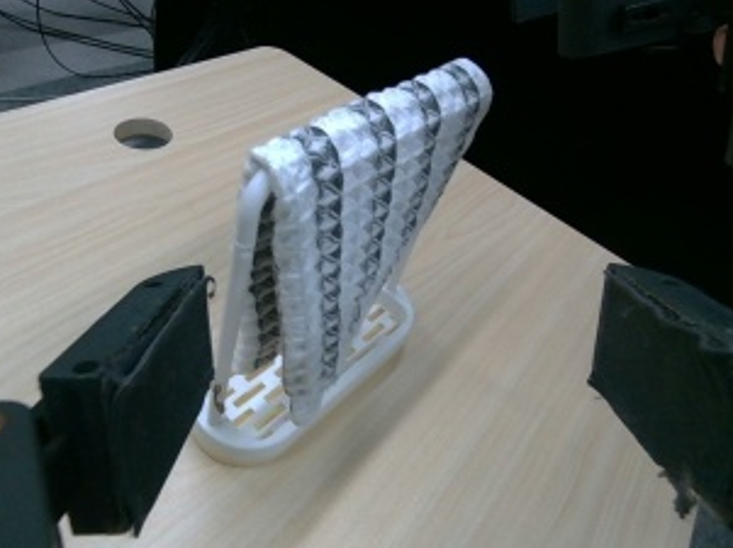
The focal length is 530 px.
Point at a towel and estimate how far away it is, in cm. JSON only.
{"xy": [356, 166], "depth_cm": 18.7}
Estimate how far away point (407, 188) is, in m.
0.231
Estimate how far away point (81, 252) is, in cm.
36.3
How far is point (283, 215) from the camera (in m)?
0.170
